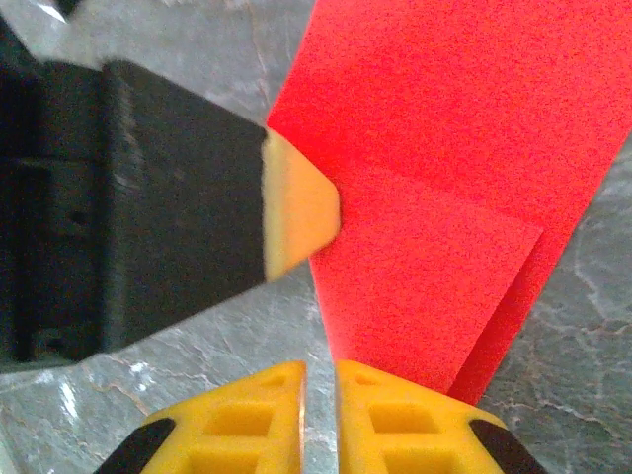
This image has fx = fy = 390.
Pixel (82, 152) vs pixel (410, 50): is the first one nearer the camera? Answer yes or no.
yes

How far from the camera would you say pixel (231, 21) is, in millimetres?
149

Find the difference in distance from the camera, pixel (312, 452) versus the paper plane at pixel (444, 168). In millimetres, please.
23

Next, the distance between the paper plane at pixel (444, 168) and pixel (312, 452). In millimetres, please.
100

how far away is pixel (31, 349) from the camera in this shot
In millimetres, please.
76

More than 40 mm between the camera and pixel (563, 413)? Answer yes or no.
yes

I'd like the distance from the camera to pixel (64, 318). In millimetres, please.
78

